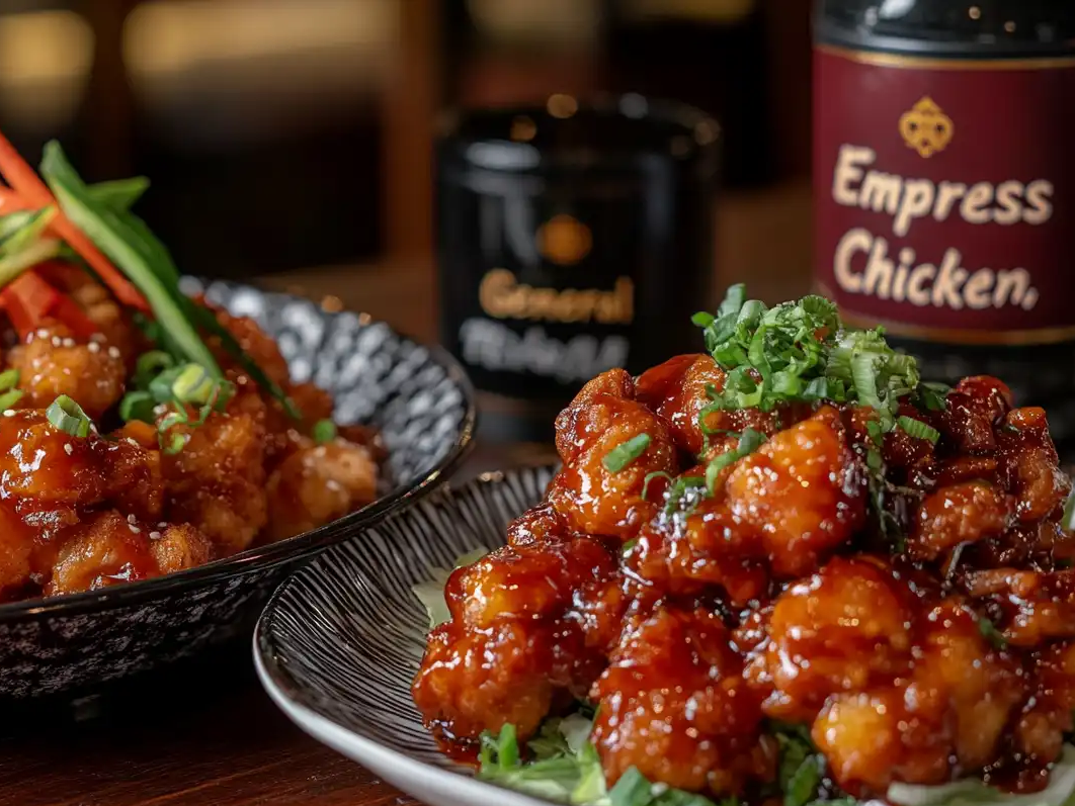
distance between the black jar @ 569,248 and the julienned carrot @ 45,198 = 6.2 in.
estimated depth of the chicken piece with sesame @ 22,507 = 20.3 in.
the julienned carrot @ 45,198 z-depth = 24.1 in.
